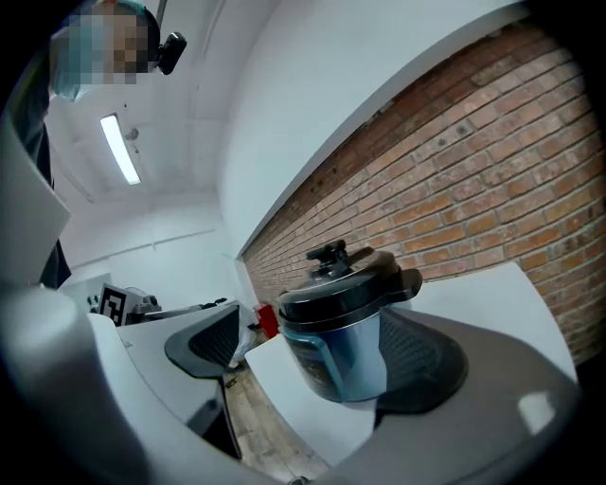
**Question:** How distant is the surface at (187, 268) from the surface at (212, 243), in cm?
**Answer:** 65.9 centimetres

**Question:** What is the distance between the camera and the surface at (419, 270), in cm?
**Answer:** 47.1 centimetres

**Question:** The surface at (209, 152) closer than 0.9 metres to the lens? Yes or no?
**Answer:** No

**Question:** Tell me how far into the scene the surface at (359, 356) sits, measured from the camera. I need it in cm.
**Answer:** 15.5 centimetres

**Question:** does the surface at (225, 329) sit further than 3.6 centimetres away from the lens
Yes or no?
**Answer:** Yes

